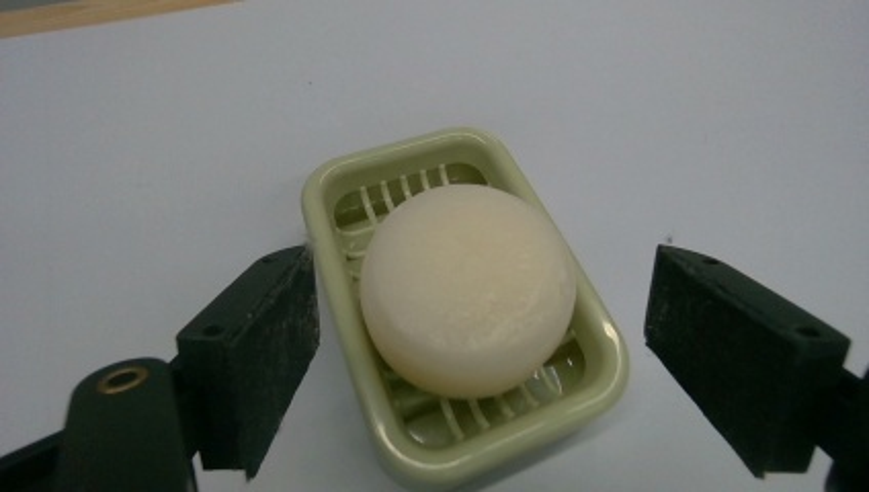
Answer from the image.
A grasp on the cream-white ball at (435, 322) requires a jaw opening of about 6.6 cm.
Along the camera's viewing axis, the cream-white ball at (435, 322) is 12.7 cm out.
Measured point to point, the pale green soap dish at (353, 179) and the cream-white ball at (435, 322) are 7.7 cm apart.
